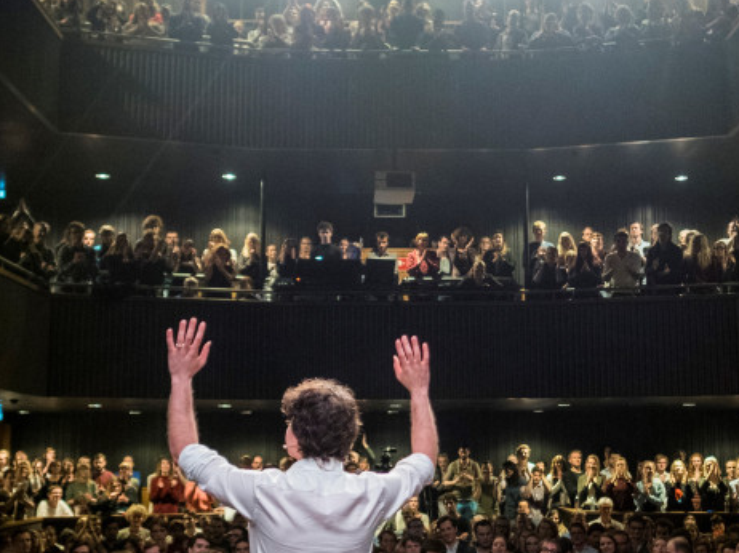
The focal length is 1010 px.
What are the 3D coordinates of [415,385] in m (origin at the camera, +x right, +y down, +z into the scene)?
(0.15, 0.37, 3.40)

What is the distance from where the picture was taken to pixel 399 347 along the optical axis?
11.8 ft

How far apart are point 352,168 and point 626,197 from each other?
5.86 meters

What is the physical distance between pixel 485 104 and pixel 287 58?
10.9 feet

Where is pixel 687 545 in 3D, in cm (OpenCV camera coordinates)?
(321, 272, 1004)

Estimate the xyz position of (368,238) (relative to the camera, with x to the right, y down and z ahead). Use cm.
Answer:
(-1, -76, 2073)

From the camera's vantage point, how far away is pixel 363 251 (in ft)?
66.3

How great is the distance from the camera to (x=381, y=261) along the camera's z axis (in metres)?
15.5

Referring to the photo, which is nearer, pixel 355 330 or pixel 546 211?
pixel 355 330

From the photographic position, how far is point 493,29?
1677 centimetres

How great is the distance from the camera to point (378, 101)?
16.7 meters

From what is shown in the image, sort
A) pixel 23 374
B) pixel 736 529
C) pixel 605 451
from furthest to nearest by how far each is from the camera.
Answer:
pixel 605 451
pixel 23 374
pixel 736 529

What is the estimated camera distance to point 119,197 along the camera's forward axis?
19510 millimetres

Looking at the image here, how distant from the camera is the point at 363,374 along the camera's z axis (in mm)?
15472

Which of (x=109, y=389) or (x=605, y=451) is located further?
(x=605, y=451)

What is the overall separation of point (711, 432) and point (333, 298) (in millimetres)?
8131

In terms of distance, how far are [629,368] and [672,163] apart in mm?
4411

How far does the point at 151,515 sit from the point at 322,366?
3610 mm

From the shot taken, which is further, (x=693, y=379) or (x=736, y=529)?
(x=693, y=379)

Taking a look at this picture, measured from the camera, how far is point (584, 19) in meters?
16.6

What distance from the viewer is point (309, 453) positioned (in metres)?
3.19

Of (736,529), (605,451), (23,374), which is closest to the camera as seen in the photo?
(736,529)

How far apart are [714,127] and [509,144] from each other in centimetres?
325
